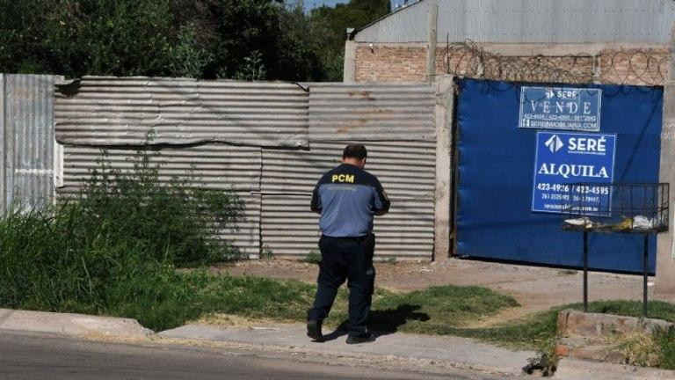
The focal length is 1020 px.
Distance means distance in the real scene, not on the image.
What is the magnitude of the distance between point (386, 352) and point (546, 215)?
462cm

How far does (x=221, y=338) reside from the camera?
337 inches

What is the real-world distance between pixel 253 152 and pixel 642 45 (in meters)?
17.2

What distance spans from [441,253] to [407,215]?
2.12ft

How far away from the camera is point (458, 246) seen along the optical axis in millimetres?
12625

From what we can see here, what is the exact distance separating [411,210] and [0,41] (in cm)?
583

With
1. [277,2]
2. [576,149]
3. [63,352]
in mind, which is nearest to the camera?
[63,352]

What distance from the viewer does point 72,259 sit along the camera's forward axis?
975 cm

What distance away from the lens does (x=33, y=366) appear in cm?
748

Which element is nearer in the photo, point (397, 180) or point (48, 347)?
point (48, 347)

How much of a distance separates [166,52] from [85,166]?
2.08 metres

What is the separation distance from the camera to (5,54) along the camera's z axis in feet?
43.9

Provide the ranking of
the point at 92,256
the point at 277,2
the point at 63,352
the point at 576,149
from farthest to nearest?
1. the point at 277,2
2. the point at 576,149
3. the point at 92,256
4. the point at 63,352

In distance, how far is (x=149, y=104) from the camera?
12445 mm

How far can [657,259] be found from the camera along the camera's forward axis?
33.9 ft

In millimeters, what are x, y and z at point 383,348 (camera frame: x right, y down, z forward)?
(371, 1276, 8227)

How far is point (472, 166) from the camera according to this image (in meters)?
12.5

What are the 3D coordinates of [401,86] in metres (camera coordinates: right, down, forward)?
(0.78, -1.26, 12.45)

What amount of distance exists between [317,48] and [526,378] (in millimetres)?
21244

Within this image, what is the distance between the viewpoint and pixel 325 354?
8148 millimetres

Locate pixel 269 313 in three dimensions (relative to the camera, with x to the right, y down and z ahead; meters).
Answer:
(-0.63, 1.14, 9.42)

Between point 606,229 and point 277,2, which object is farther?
point 277,2
